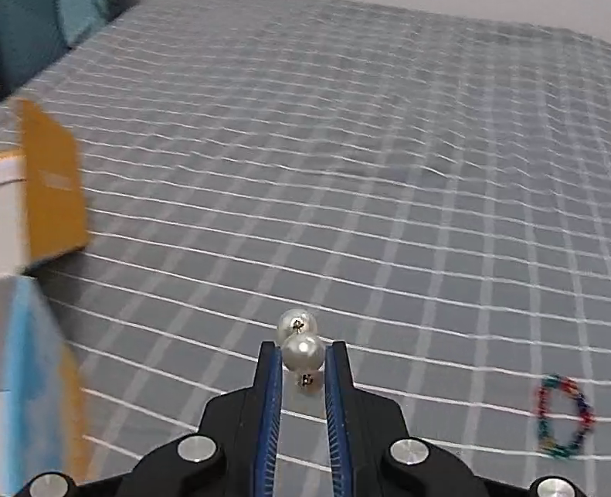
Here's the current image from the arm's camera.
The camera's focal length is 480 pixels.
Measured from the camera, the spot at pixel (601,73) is 79 centimetres away.
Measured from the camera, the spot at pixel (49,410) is 25 centimetres away.
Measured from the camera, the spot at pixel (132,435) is 31 centimetres away.
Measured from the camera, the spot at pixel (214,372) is 36 centimetres away.
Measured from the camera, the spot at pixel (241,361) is 37 centimetres away.
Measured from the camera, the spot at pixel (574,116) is 71 centimetres away.
